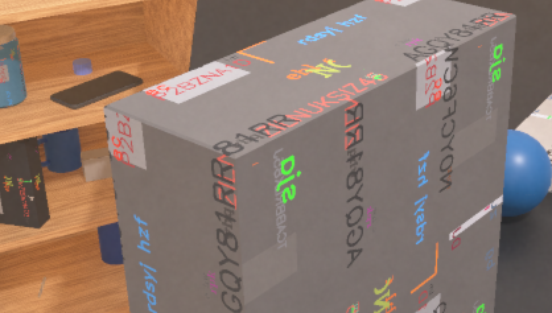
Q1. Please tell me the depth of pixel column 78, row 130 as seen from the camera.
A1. roughly 1993 mm

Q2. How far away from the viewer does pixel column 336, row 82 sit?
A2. roughly 336 mm

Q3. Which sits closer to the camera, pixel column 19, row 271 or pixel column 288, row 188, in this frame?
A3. pixel column 288, row 188

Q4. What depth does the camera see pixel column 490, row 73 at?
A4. roughly 390 mm

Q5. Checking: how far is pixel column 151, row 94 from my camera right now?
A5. roughly 332 mm

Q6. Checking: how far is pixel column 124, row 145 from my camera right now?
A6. roughly 326 mm

